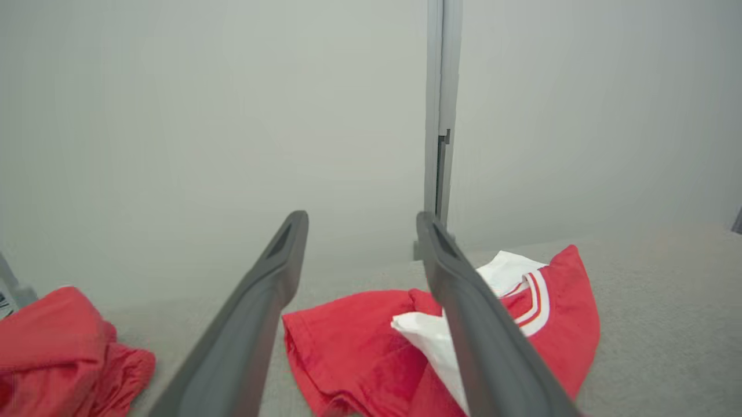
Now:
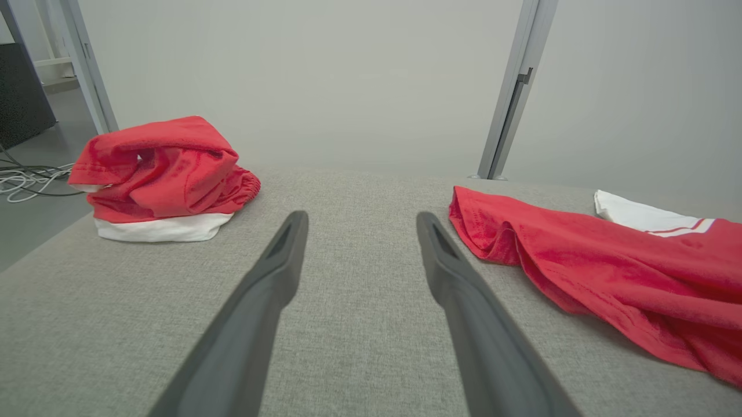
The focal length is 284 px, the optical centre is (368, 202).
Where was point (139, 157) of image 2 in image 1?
out of view
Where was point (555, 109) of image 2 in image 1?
[481, 161]
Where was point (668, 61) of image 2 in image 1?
[569, 100]
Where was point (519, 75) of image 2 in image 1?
[439, 137]
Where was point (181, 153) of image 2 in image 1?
[20, 380]
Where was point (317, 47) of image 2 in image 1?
[227, 143]
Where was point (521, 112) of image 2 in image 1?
[450, 170]
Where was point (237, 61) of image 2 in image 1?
[137, 172]
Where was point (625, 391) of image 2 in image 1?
out of view
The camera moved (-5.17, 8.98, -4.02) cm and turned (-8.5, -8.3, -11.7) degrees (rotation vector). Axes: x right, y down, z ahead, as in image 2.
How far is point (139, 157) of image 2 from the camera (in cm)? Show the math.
Match in image 1: out of view, so can't triangulate
Depth by eye ~ 27.0 cm
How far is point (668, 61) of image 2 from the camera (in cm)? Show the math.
Match in image 1: (569, 100)
Lens distortion: too large to triangulate
Depth by eye ~ 56.0 cm
